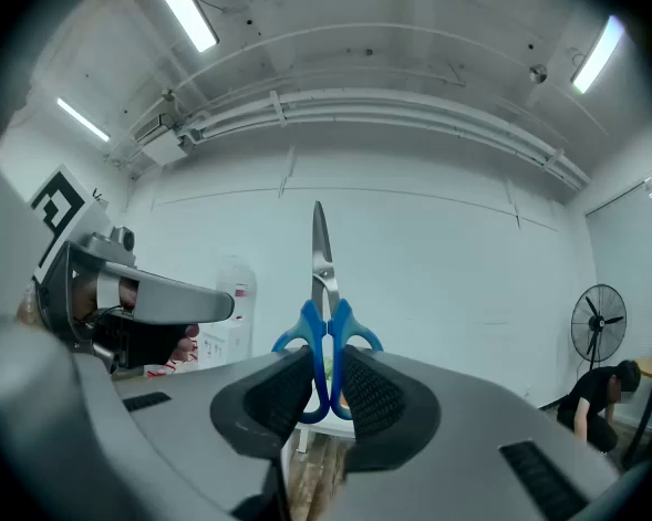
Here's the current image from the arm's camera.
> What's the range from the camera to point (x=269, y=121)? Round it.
1.4m
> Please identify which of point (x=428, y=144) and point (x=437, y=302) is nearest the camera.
point (x=437, y=302)
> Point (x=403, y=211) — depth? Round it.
1.3m
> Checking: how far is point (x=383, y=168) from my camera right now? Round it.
1.5m
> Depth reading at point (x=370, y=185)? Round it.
1.4m
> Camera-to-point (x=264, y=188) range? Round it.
1.6m
